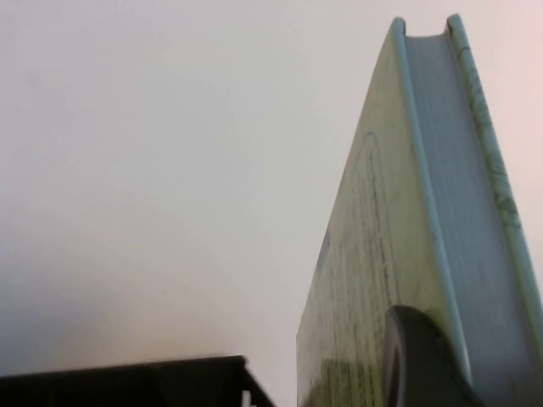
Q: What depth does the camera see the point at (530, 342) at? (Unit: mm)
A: 91 millimeters
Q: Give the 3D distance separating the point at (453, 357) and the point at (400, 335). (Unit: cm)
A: 1.1 centimeters
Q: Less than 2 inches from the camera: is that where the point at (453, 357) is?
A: nope
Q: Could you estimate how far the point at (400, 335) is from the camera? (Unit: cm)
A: 9.5 centimeters
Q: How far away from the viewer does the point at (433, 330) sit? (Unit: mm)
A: 96 millimeters
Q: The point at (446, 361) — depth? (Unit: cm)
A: 8.5 centimeters
